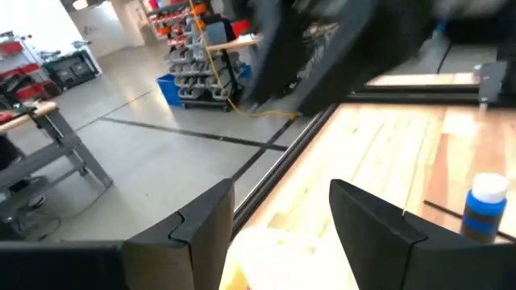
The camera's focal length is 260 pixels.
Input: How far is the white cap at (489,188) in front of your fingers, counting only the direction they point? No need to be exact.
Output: In the gripper's forward direction, the gap from the tips to the white cap at (489,188) measures 0.15 m.
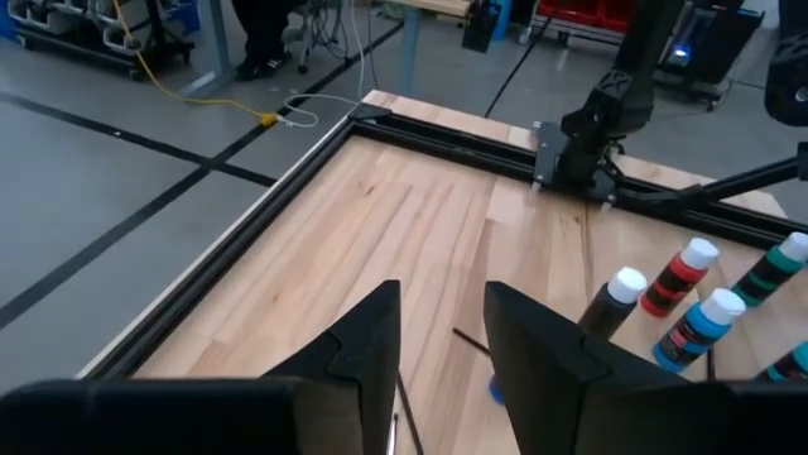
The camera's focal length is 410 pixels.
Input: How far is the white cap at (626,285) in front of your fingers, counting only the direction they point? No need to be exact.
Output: In the gripper's forward direction, the gap from the tips to the white cap at (626,285) measures 0.23 m.
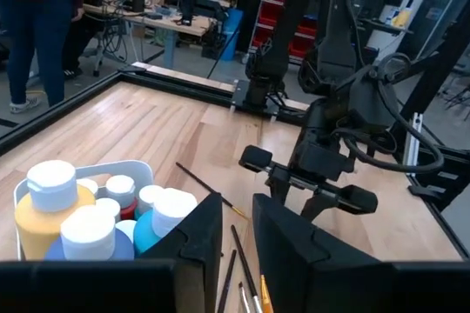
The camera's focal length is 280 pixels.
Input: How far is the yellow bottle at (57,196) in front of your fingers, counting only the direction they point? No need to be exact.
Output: In the gripper's forward direction, the gap from the tips to the yellow bottle at (57,196) measures 0.06 m.
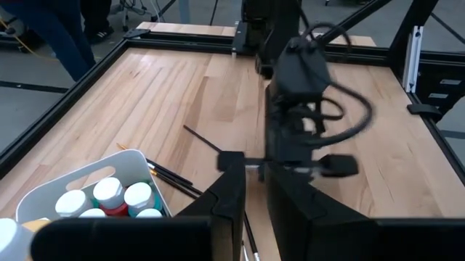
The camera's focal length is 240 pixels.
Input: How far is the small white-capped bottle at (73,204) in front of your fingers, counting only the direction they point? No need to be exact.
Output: In the gripper's forward direction, the gap from the tips to the small white-capped bottle at (73,204) measures 0.09 m.
